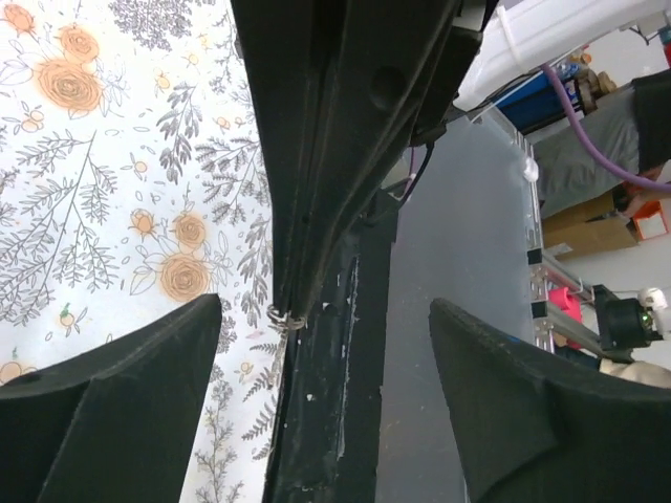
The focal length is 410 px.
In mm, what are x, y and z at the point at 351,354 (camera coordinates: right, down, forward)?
(26, 104, 432)

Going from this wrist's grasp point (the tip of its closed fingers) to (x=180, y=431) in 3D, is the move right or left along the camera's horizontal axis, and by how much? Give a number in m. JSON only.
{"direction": "left", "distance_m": 0.039}

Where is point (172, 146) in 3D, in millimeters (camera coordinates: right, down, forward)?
(-135, -95, 358)

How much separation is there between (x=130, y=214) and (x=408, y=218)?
35.9 cm

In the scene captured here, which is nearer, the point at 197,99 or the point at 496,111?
the point at 197,99

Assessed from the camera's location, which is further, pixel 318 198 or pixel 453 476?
pixel 453 476

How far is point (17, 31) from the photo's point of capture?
0.981ft

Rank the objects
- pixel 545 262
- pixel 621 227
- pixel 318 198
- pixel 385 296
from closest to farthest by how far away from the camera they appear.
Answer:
pixel 318 198, pixel 385 296, pixel 545 262, pixel 621 227

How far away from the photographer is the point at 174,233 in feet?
1.114

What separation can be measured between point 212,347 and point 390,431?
1.163 feet

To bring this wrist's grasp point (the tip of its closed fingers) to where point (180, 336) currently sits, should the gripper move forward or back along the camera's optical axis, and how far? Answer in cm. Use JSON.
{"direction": "back", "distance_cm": 3.7}

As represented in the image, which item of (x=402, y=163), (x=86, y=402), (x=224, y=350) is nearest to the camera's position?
(x=86, y=402)

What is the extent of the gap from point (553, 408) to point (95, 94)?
373 millimetres

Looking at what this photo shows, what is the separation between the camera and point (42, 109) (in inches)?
11.69

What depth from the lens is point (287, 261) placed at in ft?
0.404

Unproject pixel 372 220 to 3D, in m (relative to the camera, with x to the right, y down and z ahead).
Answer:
(0.055, -0.042, 0.504)

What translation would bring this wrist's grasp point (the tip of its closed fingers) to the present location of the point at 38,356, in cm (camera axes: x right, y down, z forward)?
(-18.4, 4.7, 11.1)

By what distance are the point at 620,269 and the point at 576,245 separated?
234 mm

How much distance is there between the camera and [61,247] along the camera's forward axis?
28.3cm

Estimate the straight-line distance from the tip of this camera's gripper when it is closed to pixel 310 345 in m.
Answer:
0.263

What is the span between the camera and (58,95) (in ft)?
1.005

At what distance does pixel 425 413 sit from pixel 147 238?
36.6cm

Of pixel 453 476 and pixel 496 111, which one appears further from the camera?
pixel 496 111

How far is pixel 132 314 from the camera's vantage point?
30.3 centimetres

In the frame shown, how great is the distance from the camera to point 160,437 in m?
0.100

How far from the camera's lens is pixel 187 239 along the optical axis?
346 mm

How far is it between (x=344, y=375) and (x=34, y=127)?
338 millimetres
